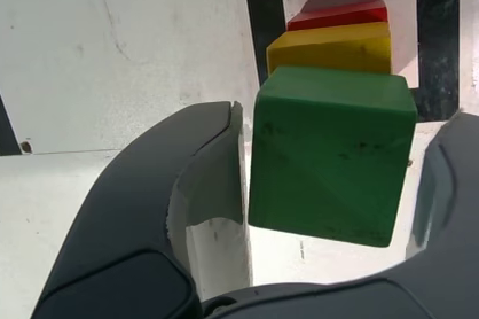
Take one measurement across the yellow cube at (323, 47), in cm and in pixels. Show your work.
Actual span ≈ 3.9 cm
Endpoints: (267, 48), (390, 47)
Span in pixels = √((390 - 267)² + (48 - 47)²) = 123 px
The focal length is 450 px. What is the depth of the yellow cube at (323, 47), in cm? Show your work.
Distance from the camera = focal length × actual span / span in pixels = 450 × 3.9 / 123 = 14.3 cm
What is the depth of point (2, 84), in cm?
28.2
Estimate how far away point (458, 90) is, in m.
0.214
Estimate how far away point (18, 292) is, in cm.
35.4
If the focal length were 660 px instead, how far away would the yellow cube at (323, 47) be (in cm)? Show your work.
Distance from the camera = focal length × actual span / span in pixels = 660 × 3.9 / 123 = 20.9 cm
